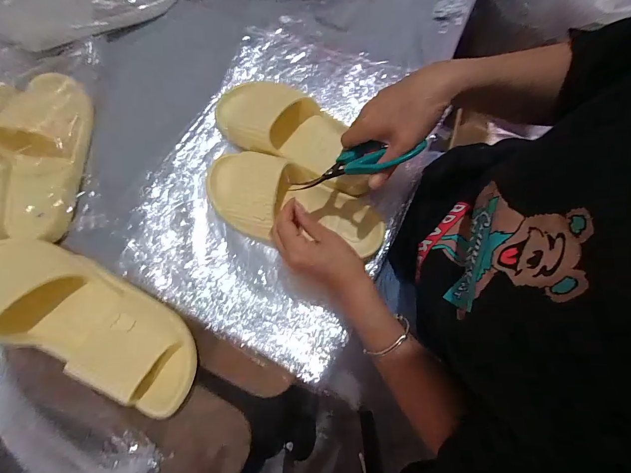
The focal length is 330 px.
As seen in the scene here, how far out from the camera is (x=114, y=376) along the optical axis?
0.362m

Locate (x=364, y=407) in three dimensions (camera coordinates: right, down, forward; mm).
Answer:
(154, 543, 1029)

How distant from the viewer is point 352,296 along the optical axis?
342 millimetres

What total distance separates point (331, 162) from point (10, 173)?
45.7 cm

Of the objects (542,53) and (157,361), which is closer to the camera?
(542,53)

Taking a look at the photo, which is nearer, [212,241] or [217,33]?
[212,241]

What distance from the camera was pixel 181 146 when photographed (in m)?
0.460

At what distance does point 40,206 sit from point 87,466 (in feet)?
1.105

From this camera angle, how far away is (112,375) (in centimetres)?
36.2

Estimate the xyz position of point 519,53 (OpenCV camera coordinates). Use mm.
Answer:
(209, -188, 333)

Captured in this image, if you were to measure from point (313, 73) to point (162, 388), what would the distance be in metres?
0.467

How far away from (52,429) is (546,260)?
558 millimetres

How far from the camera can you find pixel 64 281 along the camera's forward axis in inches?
14.64

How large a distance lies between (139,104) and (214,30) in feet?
0.557

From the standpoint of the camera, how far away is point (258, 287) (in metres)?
0.416

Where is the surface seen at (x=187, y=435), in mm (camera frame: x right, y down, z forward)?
(-152, 236, 385)

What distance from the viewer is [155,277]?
0.420 meters

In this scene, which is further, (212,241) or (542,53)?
(212,241)

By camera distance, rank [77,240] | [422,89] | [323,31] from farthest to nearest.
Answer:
[323,31] → [77,240] → [422,89]

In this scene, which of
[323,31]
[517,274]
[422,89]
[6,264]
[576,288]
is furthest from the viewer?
[323,31]

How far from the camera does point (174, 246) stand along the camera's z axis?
1.412 feet

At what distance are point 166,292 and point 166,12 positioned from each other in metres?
0.434

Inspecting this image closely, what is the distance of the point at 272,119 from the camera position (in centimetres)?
42.7
